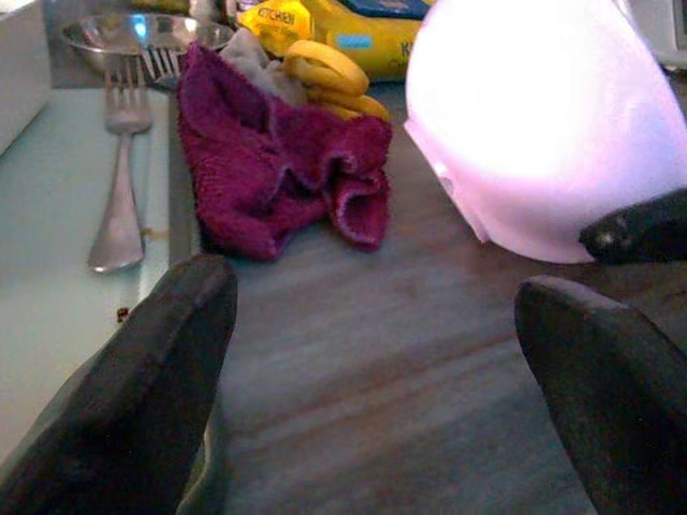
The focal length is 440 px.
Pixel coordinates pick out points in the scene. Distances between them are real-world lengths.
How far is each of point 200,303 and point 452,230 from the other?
6.48 inches

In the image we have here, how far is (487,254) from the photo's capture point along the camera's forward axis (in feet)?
0.68

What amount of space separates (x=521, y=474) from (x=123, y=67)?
1.105 feet

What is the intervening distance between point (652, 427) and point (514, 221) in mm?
121

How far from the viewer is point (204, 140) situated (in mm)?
203

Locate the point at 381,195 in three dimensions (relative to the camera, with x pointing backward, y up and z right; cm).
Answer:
(-21.4, 2.9, 1.6)

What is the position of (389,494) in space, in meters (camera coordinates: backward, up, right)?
(-0.120, -0.067, 0.011)

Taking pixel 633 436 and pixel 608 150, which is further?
pixel 608 150

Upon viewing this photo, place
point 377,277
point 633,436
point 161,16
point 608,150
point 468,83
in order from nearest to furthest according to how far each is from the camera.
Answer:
point 633,436, point 608,150, point 468,83, point 377,277, point 161,16

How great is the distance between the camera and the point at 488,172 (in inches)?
6.42

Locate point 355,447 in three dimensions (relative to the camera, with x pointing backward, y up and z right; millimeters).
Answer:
(-129, -58, 2)

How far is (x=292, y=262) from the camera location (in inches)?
7.42

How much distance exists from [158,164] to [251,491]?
0.487 feet

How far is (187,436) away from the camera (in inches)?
2.82

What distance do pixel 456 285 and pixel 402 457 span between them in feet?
0.27

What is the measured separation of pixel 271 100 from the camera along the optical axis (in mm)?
220

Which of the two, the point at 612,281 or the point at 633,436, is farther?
the point at 612,281

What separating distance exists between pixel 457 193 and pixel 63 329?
0.15 m

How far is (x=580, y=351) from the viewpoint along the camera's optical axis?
0.08 meters

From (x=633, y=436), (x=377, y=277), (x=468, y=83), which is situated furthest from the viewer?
(x=377, y=277)

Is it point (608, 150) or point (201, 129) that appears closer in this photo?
point (608, 150)

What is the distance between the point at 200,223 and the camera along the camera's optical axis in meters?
0.17

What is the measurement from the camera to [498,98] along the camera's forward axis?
0.15 m
